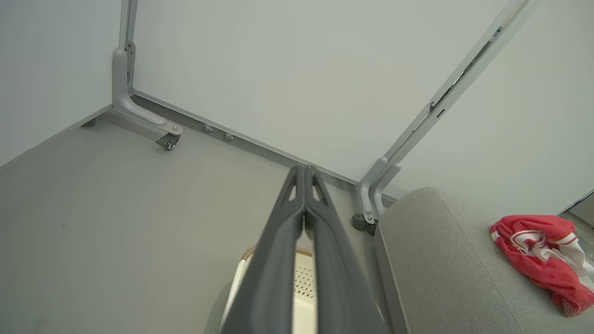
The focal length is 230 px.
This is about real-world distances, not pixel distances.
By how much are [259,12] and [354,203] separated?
0.791 meters

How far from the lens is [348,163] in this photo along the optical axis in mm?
933

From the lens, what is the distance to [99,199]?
0.536m

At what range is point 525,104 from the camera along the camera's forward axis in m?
0.763

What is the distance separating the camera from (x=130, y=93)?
2.547 feet

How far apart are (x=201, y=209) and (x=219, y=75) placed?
43.0 centimetres

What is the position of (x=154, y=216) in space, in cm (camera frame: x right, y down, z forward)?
(-36.0, 14.5, 56.6)

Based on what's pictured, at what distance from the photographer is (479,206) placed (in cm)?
63.1

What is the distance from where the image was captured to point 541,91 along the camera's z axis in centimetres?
73.5

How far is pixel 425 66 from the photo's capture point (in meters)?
0.712

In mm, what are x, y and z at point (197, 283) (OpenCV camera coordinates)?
(-222, 278, 501)

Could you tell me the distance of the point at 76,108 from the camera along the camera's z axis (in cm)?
53.9

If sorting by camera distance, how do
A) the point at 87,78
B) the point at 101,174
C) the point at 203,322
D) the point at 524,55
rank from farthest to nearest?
1. the point at 524,55
2. the point at 101,174
3. the point at 87,78
4. the point at 203,322

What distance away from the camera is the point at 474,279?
0.443 meters

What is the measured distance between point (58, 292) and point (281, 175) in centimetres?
67.7

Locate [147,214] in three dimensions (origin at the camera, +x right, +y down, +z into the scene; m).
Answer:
(-0.376, 0.139, 0.564)

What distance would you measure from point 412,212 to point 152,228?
2.280ft

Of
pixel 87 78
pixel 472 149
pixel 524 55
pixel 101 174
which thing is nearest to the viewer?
pixel 87 78

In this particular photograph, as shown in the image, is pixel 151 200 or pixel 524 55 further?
pixel 524 55

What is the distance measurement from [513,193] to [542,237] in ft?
2.437

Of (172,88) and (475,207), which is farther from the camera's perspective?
(172,88)

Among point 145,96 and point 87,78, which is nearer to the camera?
point 87,78

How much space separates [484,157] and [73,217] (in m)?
1.330
